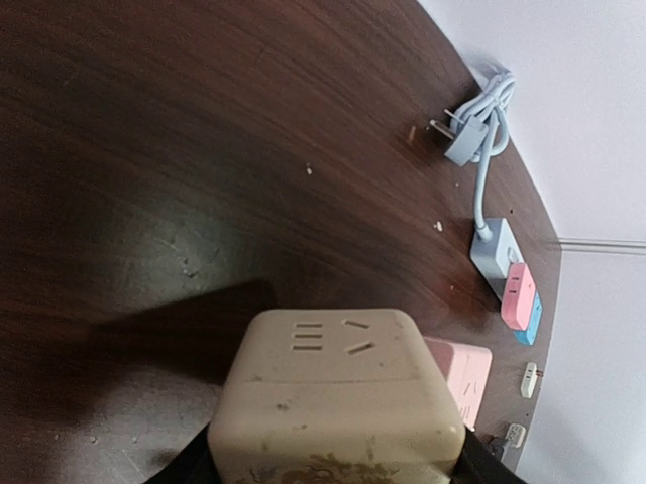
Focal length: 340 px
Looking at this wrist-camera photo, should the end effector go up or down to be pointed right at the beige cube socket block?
Up.
